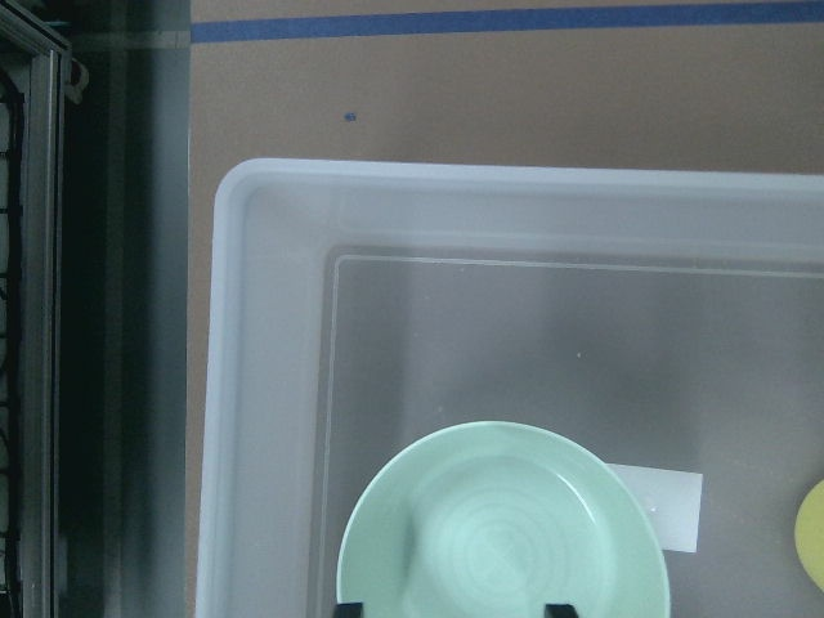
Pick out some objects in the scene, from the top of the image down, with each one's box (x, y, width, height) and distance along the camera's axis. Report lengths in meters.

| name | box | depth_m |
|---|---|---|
| clear plastic bin | [197, 160, 627, 458] | 0.278 |
| light green plate | [337, 421, 333, 197] | 0.264 |
| white paper piece | [610, 464, 93, 88] | 0.264 |
| yellow round object | [794, 480, 30, 111] | 0.256 |

